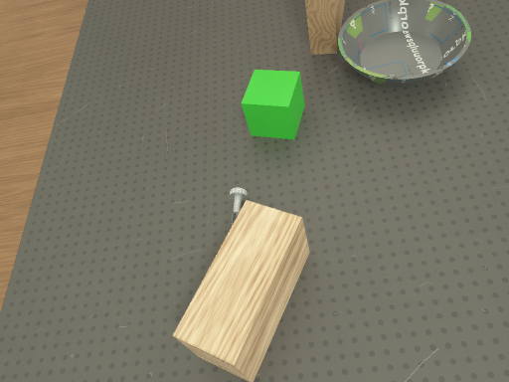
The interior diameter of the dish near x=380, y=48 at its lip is 10.3 cm.
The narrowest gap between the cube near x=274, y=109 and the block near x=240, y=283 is 9.5 cm.
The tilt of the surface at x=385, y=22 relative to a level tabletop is 52°.
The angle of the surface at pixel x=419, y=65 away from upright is 90°.
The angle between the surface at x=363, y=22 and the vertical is 33°.
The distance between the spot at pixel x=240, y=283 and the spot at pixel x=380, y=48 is 27.5 cm.
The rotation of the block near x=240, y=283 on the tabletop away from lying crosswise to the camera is 64°.
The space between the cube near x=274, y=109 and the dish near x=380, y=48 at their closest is 4.4 cm.
